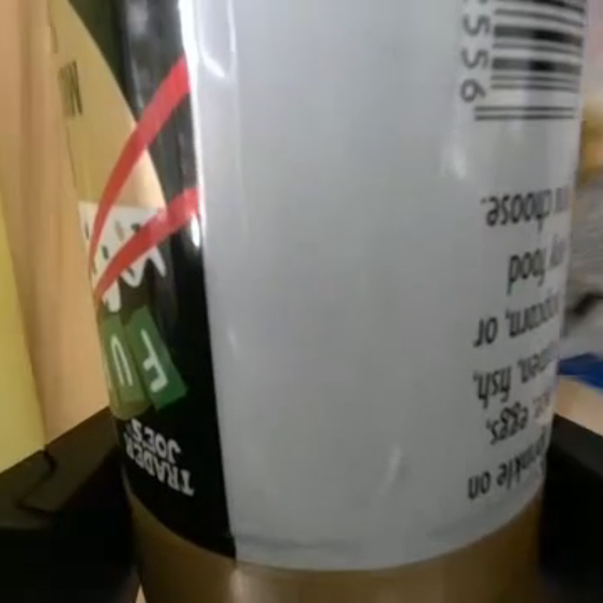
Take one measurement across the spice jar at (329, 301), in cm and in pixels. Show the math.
Physical size ~ 5.4 cm
Opposite edges: (96, 301), (561, 301)
Size in pixels = 561 - 96 = 465 px
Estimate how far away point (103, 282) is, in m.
0.062
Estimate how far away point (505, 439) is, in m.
0.060
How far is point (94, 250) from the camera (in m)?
0.062
